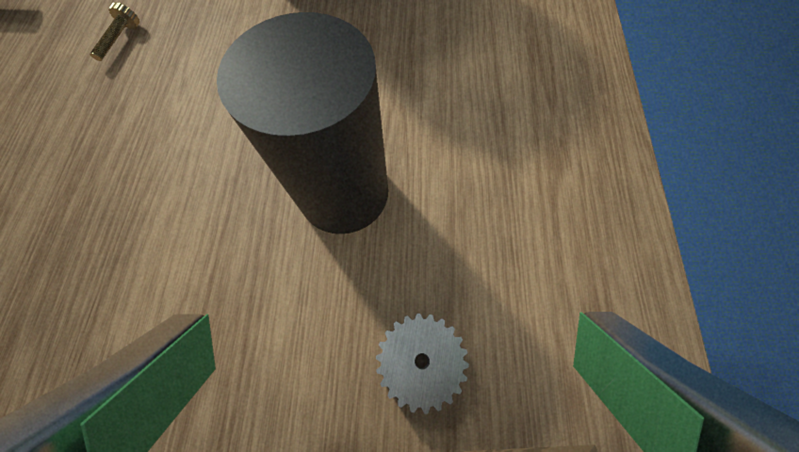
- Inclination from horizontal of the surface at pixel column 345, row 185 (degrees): 90
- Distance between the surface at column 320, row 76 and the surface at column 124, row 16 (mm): 198
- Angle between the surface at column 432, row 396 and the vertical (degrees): 90
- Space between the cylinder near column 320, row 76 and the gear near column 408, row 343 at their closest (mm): 47
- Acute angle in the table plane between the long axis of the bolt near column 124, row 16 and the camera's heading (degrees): 15
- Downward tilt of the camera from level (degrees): 69
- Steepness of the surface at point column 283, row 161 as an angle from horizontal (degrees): 90
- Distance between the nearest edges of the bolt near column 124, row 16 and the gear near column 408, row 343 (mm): 225
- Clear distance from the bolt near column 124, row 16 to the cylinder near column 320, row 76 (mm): 143
